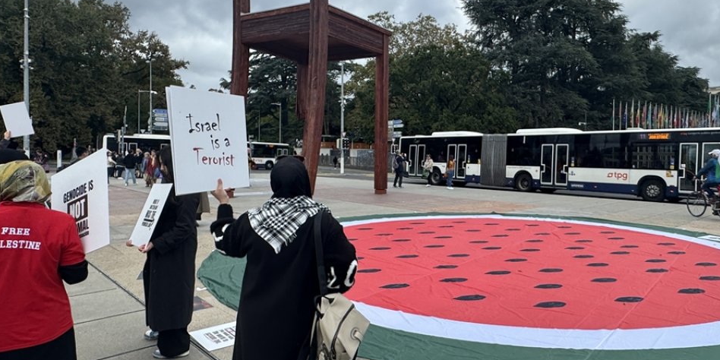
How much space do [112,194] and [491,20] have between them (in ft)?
116

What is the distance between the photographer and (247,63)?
1522cm

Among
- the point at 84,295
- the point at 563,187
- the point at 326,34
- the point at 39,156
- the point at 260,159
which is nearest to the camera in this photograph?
the point at 84,295

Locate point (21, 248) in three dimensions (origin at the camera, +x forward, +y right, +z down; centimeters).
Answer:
(232, -143, 29)

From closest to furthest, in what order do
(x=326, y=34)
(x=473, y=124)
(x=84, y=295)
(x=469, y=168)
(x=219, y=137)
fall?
(x=219, y=137)
(x=84, y=295)
(x=326, y=34)
(x=469, y=168)
(x=473, y=124)

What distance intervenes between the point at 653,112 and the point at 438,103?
20364mm

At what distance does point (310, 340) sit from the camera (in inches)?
94.4

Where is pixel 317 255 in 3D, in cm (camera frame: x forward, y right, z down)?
(230, -18, 34)

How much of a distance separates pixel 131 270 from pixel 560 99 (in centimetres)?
4136

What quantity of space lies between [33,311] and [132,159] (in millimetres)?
22678

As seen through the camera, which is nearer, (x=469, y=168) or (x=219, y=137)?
(x=219, y=137)

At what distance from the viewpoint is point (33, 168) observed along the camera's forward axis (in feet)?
7.90

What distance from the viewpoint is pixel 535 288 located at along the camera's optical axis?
558cm

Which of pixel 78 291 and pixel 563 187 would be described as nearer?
pixel 78 291

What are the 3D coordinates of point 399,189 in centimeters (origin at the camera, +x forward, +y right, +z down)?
(2071, 167, 38)

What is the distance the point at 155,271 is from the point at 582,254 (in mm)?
5923

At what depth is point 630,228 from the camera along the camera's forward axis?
32.3 ft

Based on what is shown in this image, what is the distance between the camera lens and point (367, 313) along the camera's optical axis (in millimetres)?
4823

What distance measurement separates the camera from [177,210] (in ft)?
12.4

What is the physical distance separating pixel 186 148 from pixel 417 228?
7.17 meters

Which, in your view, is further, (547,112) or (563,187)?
(547,112)

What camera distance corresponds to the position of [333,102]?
2235 inches

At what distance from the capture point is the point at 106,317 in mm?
4833
